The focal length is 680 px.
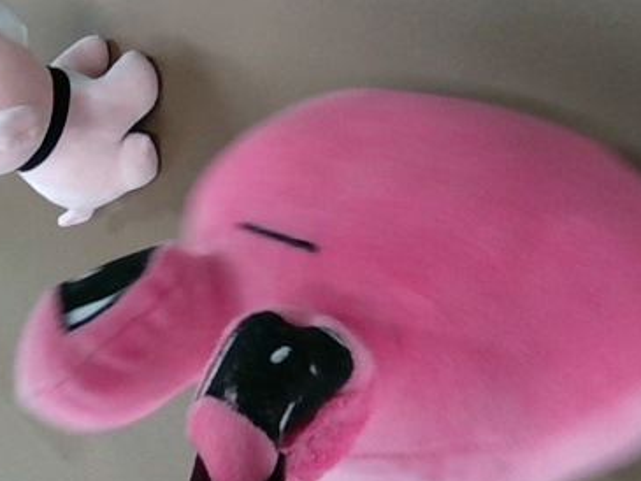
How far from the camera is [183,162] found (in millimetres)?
469

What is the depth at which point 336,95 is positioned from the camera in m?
0.378

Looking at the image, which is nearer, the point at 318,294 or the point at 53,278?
the point at 318,294

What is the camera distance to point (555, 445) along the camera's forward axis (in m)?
0.286

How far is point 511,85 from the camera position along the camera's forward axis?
0.325 m

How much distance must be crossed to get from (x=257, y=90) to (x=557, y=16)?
181 millimetres

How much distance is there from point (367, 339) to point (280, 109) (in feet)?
0.765

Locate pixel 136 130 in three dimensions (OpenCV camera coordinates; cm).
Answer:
(-13.4, -8.0, 48.9)

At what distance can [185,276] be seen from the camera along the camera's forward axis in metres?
0.196

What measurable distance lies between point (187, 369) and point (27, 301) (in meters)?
0.519

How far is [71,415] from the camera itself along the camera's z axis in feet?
0.594

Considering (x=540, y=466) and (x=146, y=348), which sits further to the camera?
(x=540, y=466)

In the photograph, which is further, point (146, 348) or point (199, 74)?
point (199, 74)

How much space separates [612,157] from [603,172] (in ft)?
0.036

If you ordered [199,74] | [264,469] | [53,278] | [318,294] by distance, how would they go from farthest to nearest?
[53,278] > [199,74] > [318,294] > [264,469]

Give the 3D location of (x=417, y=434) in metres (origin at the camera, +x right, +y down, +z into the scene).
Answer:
(0.033, 0.067, 0.236)

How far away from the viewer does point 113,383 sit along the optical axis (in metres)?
0.179

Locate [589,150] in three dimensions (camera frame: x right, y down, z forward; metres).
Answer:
(0.119, -0.040, 0.308)

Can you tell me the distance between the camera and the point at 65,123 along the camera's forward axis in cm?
42.4

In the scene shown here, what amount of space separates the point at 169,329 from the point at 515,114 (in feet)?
0.690

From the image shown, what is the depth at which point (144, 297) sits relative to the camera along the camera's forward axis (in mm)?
186

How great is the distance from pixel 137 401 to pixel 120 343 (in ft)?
0.054

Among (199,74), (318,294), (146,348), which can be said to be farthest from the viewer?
(199,74)
